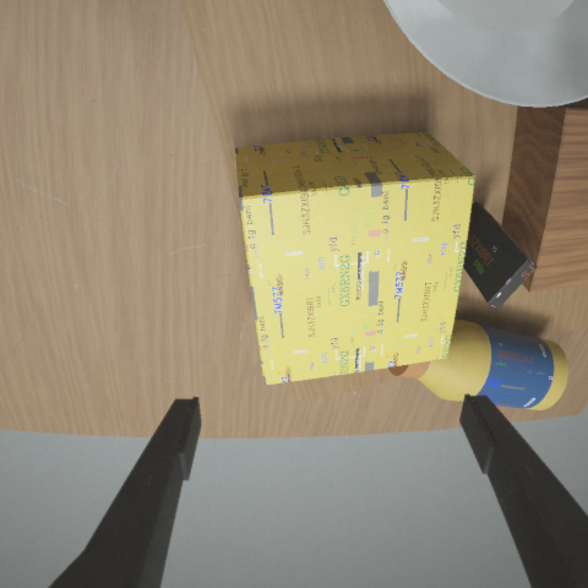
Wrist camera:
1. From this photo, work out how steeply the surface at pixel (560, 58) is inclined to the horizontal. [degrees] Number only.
51
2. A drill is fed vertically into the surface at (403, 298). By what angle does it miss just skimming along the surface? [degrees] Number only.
90
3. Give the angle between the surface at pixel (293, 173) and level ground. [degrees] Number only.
90
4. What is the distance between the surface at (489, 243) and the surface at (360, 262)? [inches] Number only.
3.1
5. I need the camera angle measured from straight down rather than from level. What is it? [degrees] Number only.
37
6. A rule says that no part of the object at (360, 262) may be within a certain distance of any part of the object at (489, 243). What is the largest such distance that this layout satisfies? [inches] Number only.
0.5
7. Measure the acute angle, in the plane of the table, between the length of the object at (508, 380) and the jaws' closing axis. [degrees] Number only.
19
